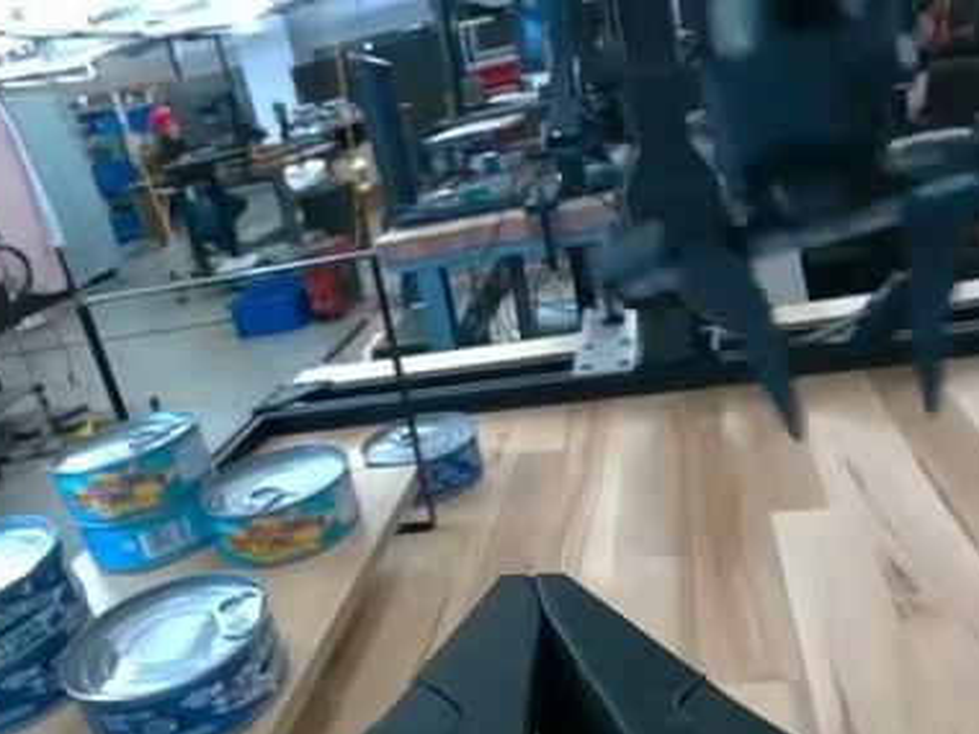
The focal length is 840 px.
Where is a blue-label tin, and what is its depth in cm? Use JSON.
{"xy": [176, 665], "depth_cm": 31.7}
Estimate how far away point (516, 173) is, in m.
1.943
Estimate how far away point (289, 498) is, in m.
0.438
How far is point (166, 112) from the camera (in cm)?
438.0
